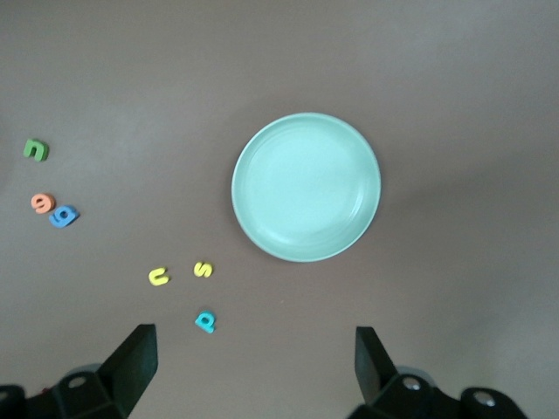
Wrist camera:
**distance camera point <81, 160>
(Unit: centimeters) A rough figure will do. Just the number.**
45

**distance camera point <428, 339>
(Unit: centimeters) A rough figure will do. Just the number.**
53

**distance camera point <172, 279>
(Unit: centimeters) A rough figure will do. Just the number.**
49

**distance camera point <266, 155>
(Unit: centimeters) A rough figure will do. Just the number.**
46

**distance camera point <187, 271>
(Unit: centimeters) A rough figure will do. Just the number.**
49

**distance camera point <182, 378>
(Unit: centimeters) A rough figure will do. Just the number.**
53

